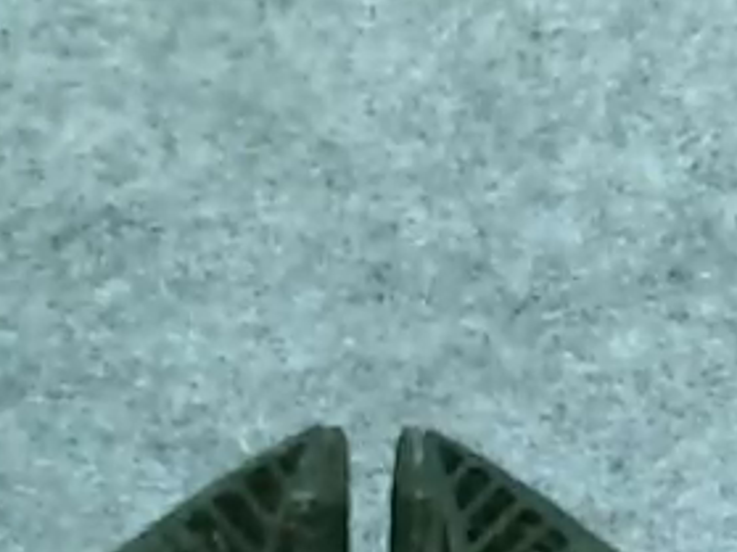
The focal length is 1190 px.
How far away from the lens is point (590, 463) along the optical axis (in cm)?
16.2

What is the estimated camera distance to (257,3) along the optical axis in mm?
158

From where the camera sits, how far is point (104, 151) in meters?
0.156

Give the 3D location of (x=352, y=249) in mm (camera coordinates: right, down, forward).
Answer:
(-2, -4, 159)

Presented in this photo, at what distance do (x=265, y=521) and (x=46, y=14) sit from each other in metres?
0.079

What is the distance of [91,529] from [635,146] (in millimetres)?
88

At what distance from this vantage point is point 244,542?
0.108 m

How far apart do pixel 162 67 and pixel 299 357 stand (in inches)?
1.66

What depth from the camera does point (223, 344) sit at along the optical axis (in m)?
0.157

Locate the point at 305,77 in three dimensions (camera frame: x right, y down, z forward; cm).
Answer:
(-0.8, -2.6, 15.9)

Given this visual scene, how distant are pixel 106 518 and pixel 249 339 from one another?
0.029 meters

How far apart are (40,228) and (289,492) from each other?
0.193 feet

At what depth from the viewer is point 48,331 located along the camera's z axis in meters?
0.155

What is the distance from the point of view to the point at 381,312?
0.522ft

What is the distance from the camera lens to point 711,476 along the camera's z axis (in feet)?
0.536

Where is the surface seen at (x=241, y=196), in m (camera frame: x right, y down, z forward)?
(-0.017, -0.010, 0.158)

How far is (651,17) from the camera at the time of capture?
6.44 inches

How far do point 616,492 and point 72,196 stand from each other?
0.271ft
